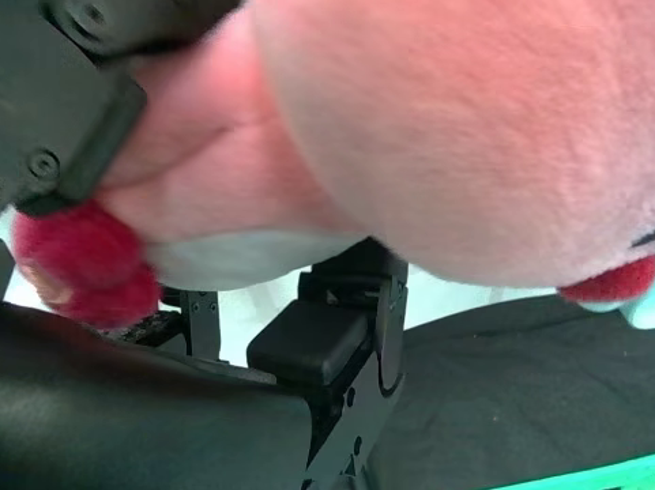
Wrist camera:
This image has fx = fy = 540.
<question>Depth estimate for the spot at (484, 449), please. In cm, please.</question>
<answer>65.9 centimetres</answer>
<question>Work out how far the spot at (460, 428) is from the camera's viewpoint. In cm, please.</question>
<answer>67.4 centimetres</answer>
<question>Estimate, in the real 3D scene, the distance from the spot at (503, 463) to the spot at (460, 428). In cm, please.</question>
<answer>6.4 centimetres</answer>
<question>Given 100 centimetres, is the spot at (518, 429) nearer the camera than that?</question>
<answer>Yes</answer>
